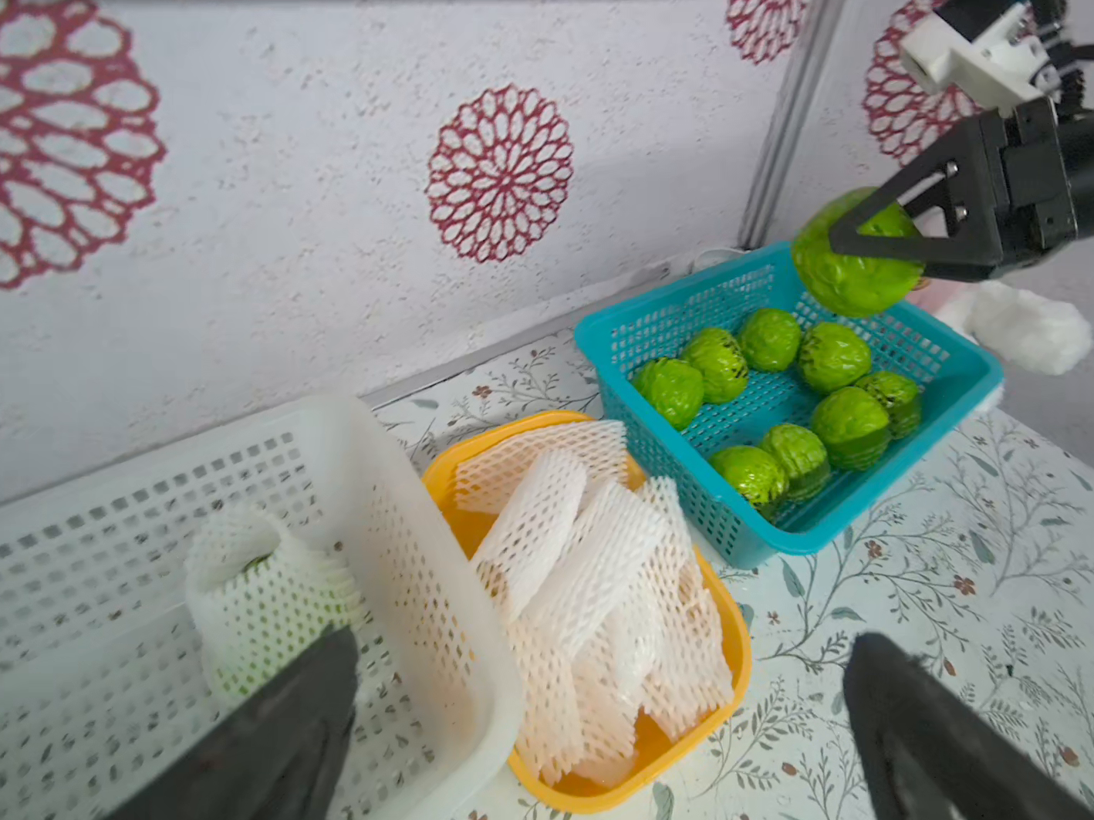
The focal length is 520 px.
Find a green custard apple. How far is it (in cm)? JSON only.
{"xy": [669, 382], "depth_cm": 48.9}
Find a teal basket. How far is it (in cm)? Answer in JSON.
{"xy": [638, 330], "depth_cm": 51.4}
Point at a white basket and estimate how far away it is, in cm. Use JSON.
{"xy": [56, 690], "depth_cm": 31.5}
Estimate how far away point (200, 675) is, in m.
0.331
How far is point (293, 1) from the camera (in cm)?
33.7
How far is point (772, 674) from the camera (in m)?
0.372
